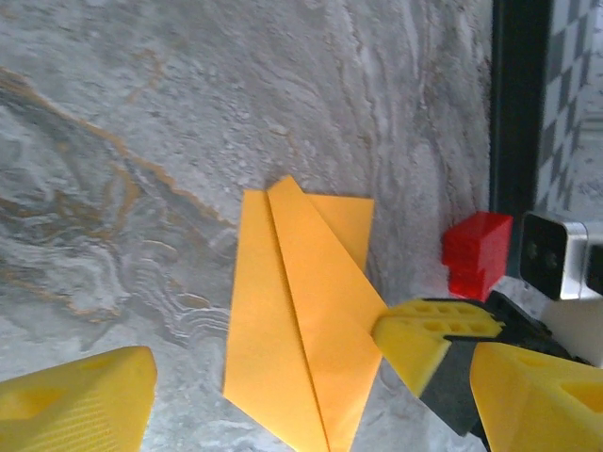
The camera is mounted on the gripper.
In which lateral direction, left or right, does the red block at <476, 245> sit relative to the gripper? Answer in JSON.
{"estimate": "right"}
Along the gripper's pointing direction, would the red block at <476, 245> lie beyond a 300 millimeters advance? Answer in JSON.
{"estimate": false}
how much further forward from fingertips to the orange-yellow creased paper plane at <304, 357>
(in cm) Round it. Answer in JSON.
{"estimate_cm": 9}
